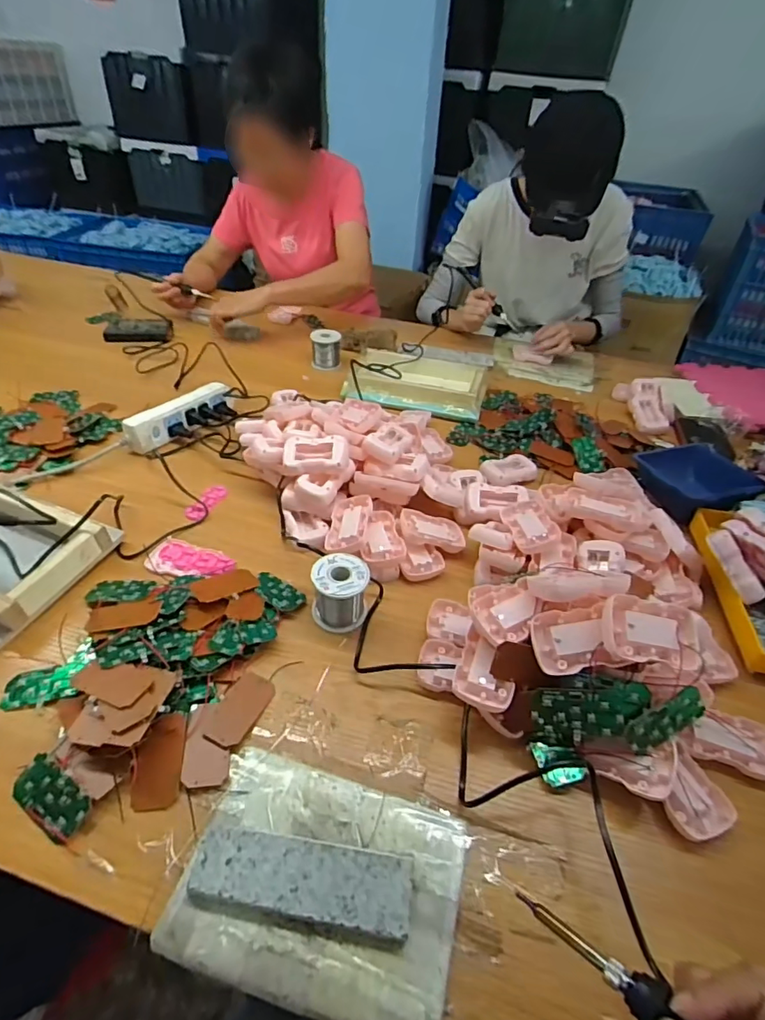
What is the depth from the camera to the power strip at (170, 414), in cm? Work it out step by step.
Opposite edges: (124, 442), (230, 393)
Physical size across the line of sight ≈ 19.3 cm
Apparent size = sqrt((230 - 124)^2 + (442 - 393)^2) = 117 px
Focal length ≈ 500 px
Depth = focal length * physical size / apparent size = 500 * 19.3 / 117 = 82.5 cm
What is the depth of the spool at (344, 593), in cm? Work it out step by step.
Opposite edges: (340, 553), (340, 634)
Physical size across the line of sight ≈ 9.1 cm
Apparent size = 634 - 553 = 81 px
Depth = focal length * physical size / apparent size = 500 * 9.1 / 81 = 56.2 cm
